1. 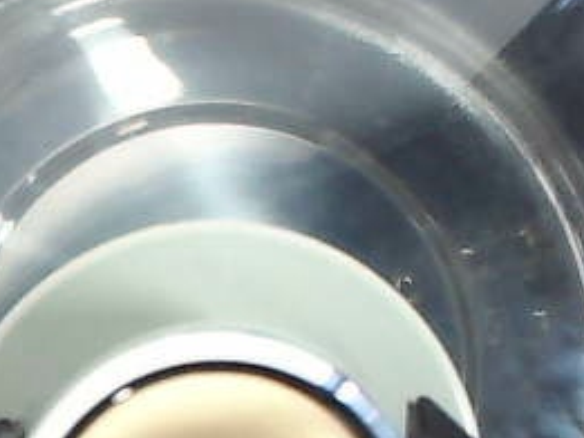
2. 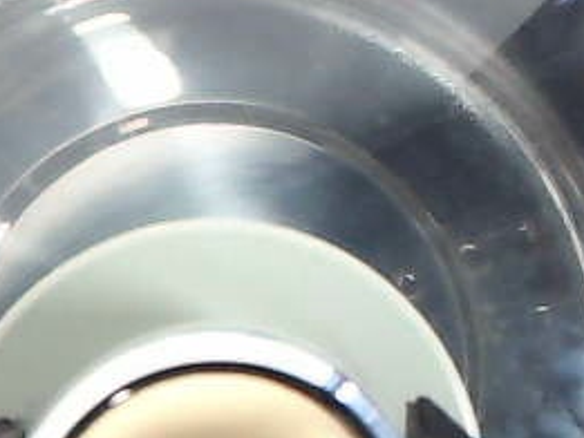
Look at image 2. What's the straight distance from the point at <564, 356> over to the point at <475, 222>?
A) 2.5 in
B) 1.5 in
B) 1.5 in
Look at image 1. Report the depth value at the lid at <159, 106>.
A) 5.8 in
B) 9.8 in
B) 9.8 in
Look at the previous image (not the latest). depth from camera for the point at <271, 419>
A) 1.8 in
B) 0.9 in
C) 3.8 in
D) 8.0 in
C) 3.8 in
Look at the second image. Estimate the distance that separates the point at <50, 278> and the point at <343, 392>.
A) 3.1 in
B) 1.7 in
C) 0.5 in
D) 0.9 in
B) 1.7 in
